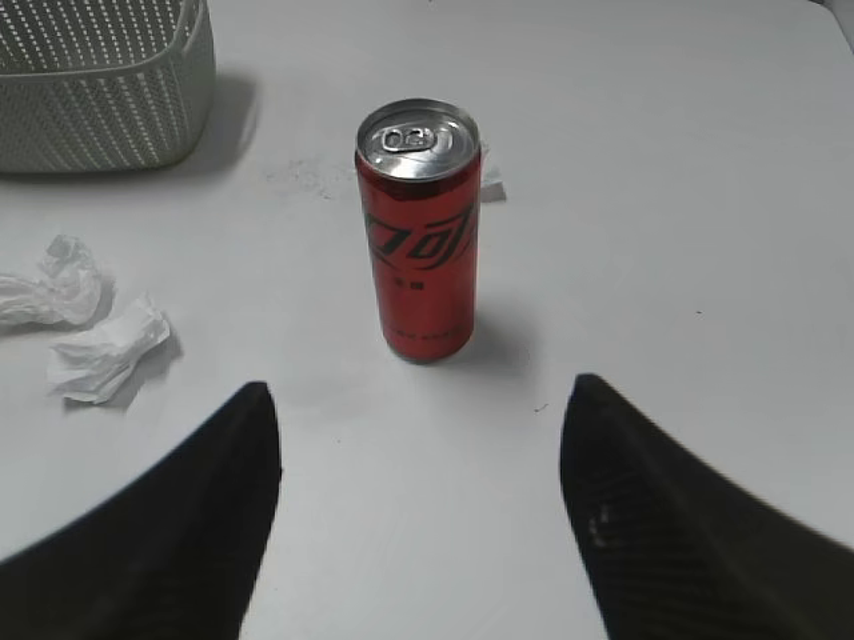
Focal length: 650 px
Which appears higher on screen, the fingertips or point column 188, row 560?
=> the fingertips
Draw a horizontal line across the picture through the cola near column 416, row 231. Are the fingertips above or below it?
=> below
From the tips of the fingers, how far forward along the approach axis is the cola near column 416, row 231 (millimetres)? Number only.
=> 176
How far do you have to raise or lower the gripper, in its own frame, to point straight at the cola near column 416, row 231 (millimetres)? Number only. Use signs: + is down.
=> 20
